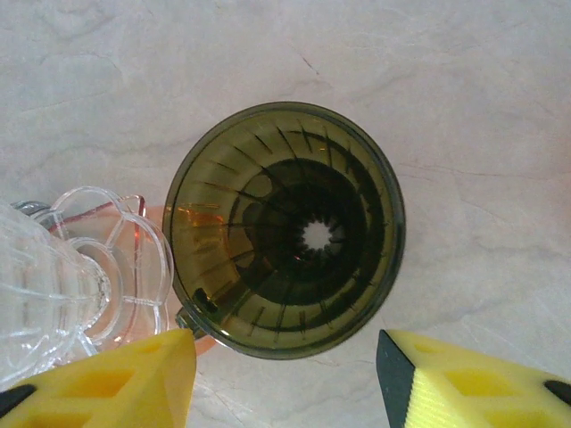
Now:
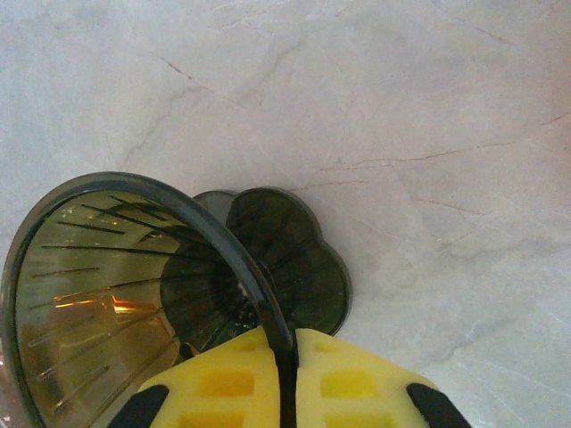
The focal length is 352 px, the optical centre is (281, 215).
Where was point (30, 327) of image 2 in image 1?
[188, 195]
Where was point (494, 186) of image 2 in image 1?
[521, 205]
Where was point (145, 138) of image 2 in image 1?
hidden
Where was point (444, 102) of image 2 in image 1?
[501, 141]
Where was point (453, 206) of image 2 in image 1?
[489, 211]
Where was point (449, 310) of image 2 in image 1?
[467, 285]
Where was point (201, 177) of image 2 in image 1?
hidden
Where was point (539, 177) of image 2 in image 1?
[552, 206]
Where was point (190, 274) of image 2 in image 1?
[284, 207]
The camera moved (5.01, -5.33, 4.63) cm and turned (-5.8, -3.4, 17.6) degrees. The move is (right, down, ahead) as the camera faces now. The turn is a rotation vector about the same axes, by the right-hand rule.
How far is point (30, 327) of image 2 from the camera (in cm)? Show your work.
Same point in image 1: (188, 195)
Lens distortion: small
Corrected for the turn = (188, 195) rotated by (5.8, 3.4, -17.6) degrees = (202, 186)
Disparity in x = 202 - 30 = 172 px
Pixels from centre = 202 - 281 = -79 px
Depth = (focal length * move right - pixels from centre * move ahead) / disparity = (352 * 5.01 - (-79) * 4.63) / 172 = (1763.52 - (-365.77)) / 172 = 2129.29 / 172 = 12.4 cm
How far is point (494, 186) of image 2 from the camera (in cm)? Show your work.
Same point in image 1: (521, 205)
Lens distortion: small
Corrected for the turn = (521, 205) rotated by (5.8, 3.4, -17.6) degrees = (537, 88)
Disparity in y = 88 - 186 = -98 px
Pixels from centre = 88 - 215 = -127 px
Depth = (focal length * move down - pixels from centre * move ahead) / disparity = (352 * (-5.33) - (-127) * 4.63) / (-98) = (-1876.16 - (-588.01)) / (-98) = -1288.15 / (-98) = 13.1 cm
